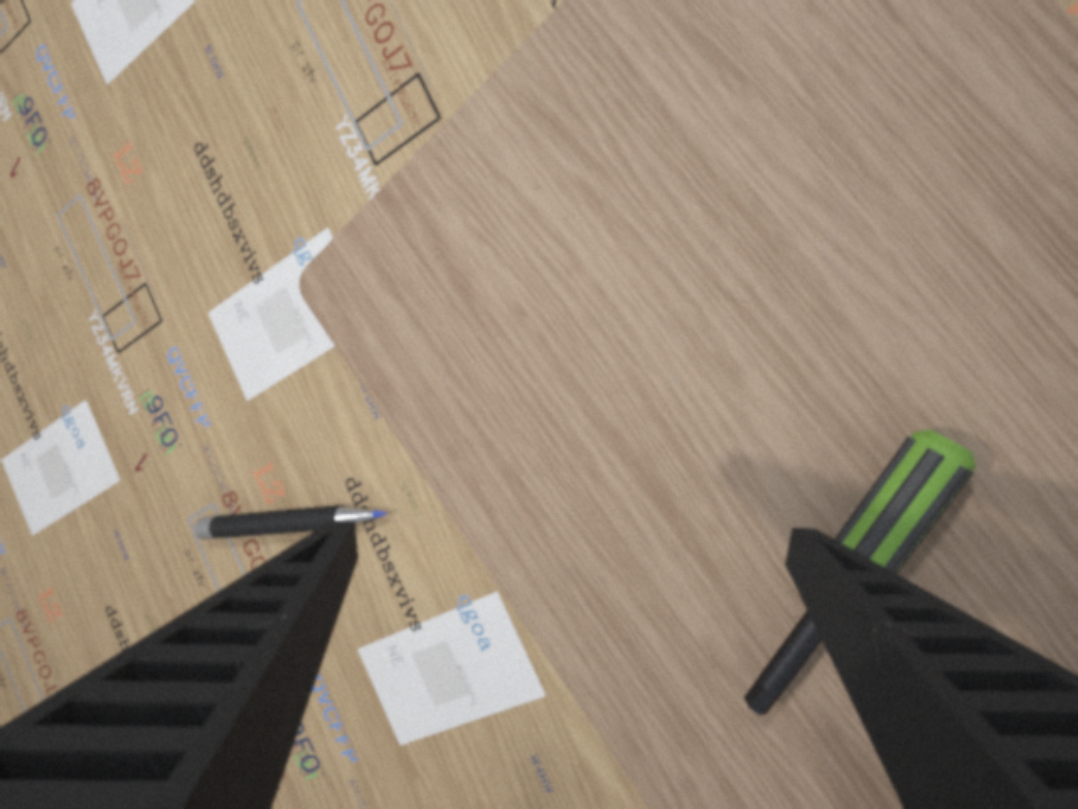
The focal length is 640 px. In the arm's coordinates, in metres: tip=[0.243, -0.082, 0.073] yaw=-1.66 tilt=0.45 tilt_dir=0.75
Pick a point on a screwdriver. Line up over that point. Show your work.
Screwdriver: pixel (880, 536)
Spot straight below the gripper: (656, 458)
Offset right in the picture ≈ 0.073 m
Offset up in the picture ≈ -0.015 m
Picture right, in the arm's axes = (cos(yaw), sin(yaw)) = (cos(-1.66), sin(-1.66)) = (-0.089, -0.996)
Picture up, in the arm's axes = (-sin(yaw), cos(yaw)) = (0.996, -0.089)
Move = offset right * picture right + offset up * picture up = 0.073 * (-0.089, -0.996) + (-0.015) * (0.996, -0.089) = (-0.021, -0.071) m
New position = tip + move = (0.243, -0.082) + (-0.021, -0.071) = (0.222, -0.153) m
Distance to move = sqrt((-0.021)^2 + (-0.071)^2) = 0.074 m
Lined up before the move (within 0.02 m)? 0.074 >= 0.02, so no
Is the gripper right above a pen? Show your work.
Pen: pixel (278, 521)
Spot straight below the gripper: (656, 458)
Offset right in the picture ≈ -0.165 m
Offset up in the picture ≈ -0.040 m
Picture right, in the arm's axes = (cos(yaw), sin(yaw)) = (cos(-1.66), sin(-1.66)) = (-0.089, -0.996)
Picture up, in the arm's axes = (-sin(yaw), cos(yaw)) = (0.996, -0.089)
Move = offset right * picture right + offset up * picture up = -0.165 * (-0.089, -0.996) + (-0.040) * (0.996, -0.089) = (-0.025, 0.168) m
New position = tip + move = (0.243, -0.082) + (-0.025, 0.168) = (0.218, 0.086) m
Distance to move = sqrt((-0.025)^2 + 0.168^2) = 0.170 m
Lined up (within 0.02 m)? 0.170 >= 0.02, so no
